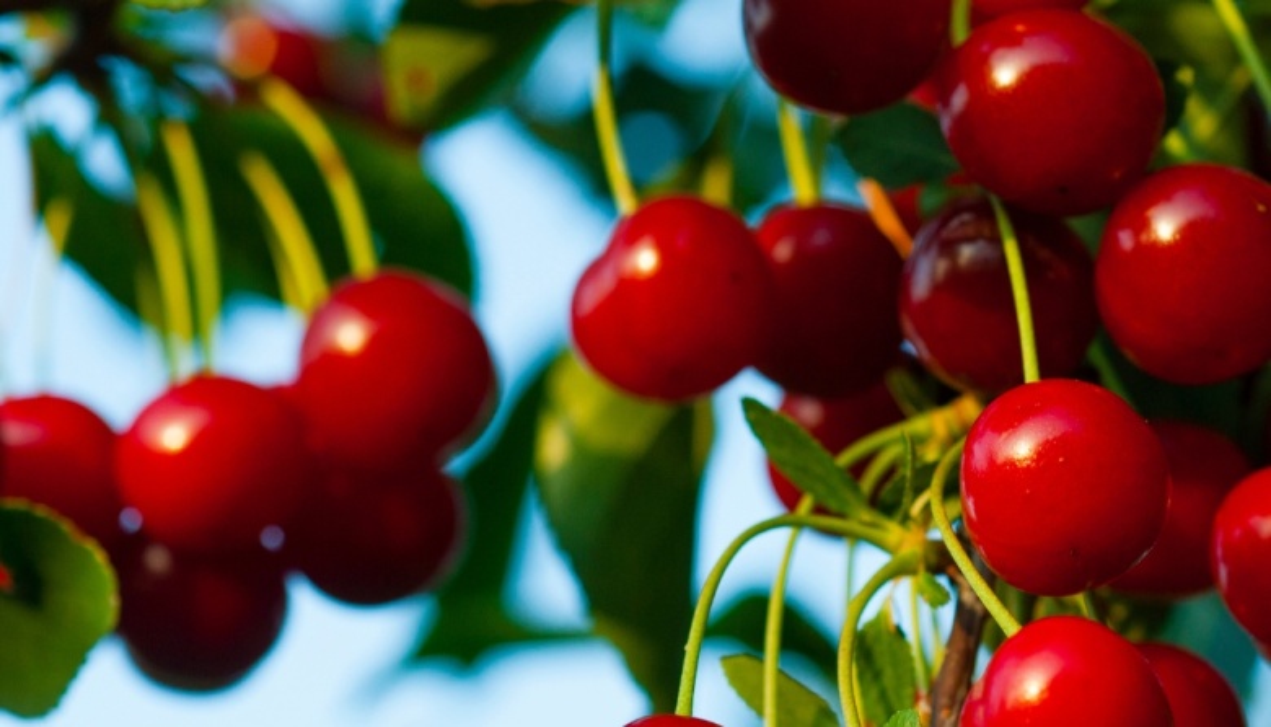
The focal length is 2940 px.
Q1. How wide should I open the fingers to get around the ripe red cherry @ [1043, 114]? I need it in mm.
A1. 20 millimetres

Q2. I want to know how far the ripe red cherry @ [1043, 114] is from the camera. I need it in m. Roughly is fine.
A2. 0.25 metres

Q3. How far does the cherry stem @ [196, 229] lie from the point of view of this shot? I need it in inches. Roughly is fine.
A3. 14 inches

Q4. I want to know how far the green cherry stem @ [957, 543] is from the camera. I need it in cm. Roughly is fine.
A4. 24 centimetres

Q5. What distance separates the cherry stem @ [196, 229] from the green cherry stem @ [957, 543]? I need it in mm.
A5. 154 millimetres

